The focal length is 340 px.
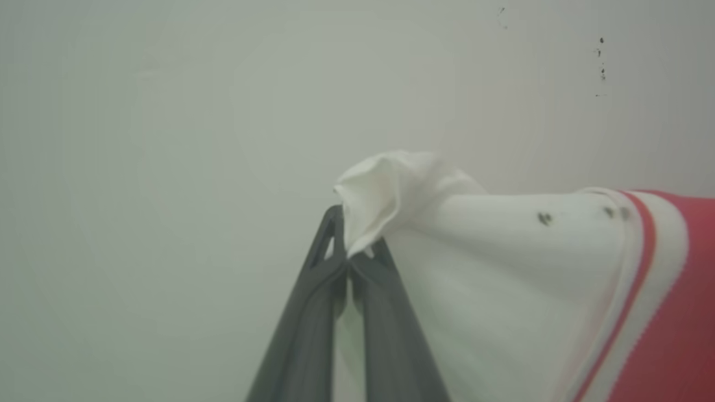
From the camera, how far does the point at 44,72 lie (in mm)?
317

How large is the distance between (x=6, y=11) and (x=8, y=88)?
7.5 cm

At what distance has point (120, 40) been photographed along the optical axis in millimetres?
321

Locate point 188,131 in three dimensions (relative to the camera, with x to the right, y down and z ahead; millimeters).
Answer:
(-177, -73, 350)

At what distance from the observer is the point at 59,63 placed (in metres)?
0.32

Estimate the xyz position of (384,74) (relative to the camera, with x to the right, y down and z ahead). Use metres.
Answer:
(0.028, -0.135, 0.353)

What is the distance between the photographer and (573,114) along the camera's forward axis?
1.188ft

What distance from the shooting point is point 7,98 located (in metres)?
0.32

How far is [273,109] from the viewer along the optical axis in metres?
0.35

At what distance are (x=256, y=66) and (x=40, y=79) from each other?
0.688ft

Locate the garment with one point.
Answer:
(517,296)

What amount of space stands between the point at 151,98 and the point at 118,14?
0.09 meters

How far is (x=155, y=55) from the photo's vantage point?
32.7 centimetres

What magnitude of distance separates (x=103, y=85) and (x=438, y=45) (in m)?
0.35

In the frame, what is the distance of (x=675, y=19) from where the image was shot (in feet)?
1.15
